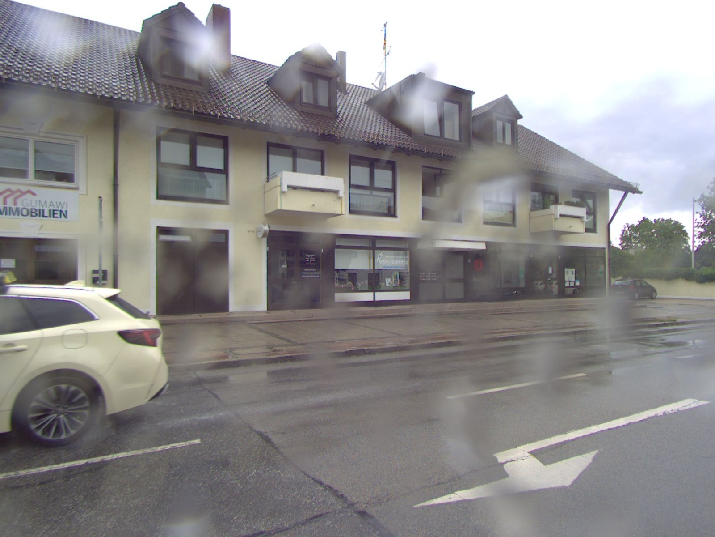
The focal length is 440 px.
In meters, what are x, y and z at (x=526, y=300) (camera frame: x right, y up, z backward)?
(7.48, -1.35, -19.83)

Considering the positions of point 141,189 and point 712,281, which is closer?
point 141,189

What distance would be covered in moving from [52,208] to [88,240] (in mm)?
1188

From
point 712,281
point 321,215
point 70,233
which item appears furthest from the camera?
point 712,281

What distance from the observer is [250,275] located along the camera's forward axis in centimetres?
1455

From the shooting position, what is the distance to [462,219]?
19.7m

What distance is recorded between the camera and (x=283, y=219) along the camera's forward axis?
49.8ft

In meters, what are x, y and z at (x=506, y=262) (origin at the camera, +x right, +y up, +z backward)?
(10.24, 0.41, -30.83)

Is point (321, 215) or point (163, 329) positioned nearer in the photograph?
point (163, 329)

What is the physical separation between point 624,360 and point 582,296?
51.4ft

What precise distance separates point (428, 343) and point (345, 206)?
768 centimetres

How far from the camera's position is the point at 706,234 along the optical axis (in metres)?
36.4

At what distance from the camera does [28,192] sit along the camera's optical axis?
11.4m

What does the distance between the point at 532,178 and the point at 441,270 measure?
739 centimetres

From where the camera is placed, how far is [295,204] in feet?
46.1

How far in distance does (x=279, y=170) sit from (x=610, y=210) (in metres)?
19.9

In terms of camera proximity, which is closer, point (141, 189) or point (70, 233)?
point (70, 233)

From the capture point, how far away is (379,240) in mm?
17627

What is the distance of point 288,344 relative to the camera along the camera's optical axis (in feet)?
29.4

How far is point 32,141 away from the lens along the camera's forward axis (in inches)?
467

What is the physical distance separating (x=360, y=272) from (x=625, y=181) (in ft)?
51.7

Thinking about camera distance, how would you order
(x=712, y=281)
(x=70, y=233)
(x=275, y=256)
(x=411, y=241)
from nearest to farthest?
(x=70, y=233), (x=411, y=241), (x=275, y=256), (x=712, y=281)

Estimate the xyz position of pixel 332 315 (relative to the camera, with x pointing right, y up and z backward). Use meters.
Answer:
(-0.82, -1.47, -14.32)
